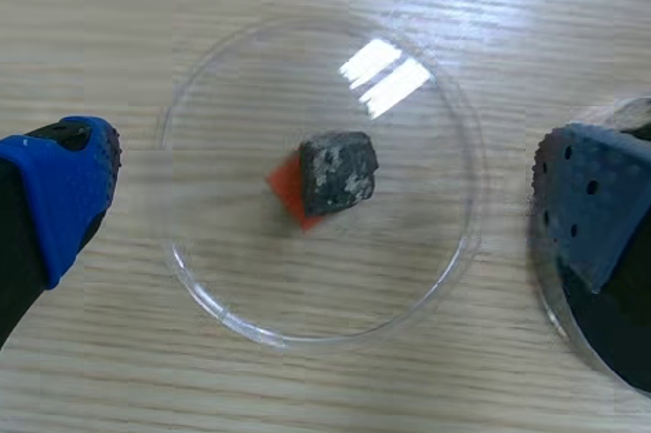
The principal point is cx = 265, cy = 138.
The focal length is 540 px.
<question>Taking the camera as the origin, where is the small dark grey mineral chunk? Express it as x, y, z in m along x right, y down, z forward.</question>
<answer>[0.019, 0.006, 0.142]</answer>
